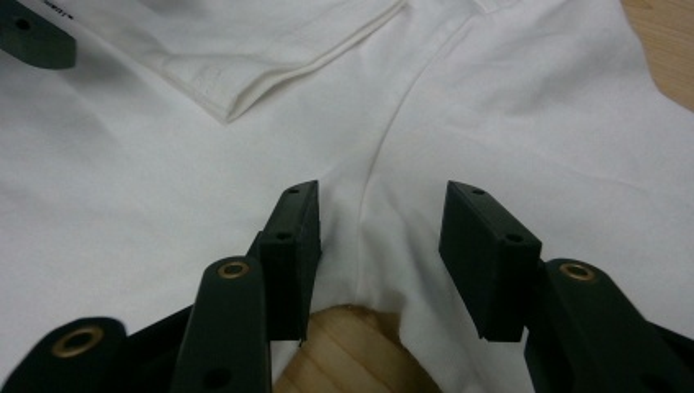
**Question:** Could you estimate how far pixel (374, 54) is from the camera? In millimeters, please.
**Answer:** 147 mm

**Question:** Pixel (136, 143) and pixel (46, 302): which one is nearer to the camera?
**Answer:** pixel (46, 302)

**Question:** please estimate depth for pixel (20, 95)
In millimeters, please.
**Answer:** 139 mm

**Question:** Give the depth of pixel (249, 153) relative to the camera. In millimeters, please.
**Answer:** 127 mm

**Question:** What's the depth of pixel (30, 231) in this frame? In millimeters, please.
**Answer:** 113 mm

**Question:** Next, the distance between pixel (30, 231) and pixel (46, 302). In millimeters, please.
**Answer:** 26 mm

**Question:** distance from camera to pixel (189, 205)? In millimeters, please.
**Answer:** 117 mm

